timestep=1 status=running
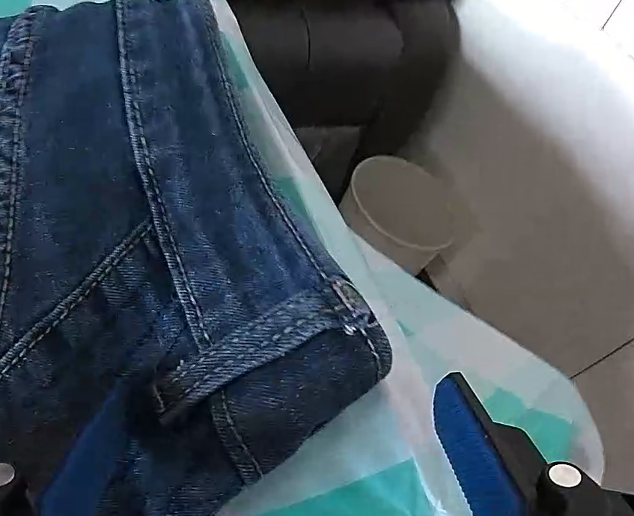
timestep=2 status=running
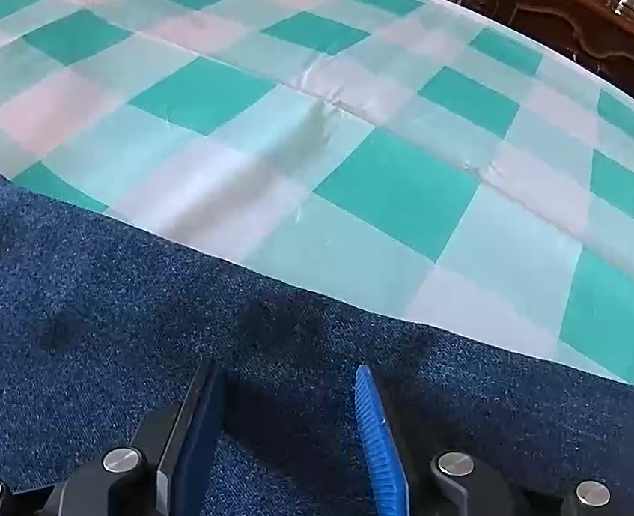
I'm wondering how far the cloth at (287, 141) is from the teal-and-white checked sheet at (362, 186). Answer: 1.6 inches
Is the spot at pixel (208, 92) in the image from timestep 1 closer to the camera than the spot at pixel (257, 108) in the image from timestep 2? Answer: Yes
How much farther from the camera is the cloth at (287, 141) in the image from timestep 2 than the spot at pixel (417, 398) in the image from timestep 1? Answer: 2.2 inches
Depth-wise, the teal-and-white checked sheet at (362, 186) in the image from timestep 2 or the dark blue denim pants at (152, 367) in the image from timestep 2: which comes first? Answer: The dark blue denim pants
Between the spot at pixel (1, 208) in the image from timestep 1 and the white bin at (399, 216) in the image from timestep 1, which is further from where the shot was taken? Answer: The white bin at (399, 216) in the image from timestep 1
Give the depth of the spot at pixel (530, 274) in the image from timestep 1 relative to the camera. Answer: 31.7 inches
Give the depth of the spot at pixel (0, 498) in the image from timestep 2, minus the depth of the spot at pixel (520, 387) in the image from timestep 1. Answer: -6.3 inches
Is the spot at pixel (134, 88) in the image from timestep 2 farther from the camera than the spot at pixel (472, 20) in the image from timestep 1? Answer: No
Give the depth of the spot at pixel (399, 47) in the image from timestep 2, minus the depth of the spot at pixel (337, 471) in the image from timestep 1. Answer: 6.4 inches
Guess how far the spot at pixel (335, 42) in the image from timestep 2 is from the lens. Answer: 10.9 inches
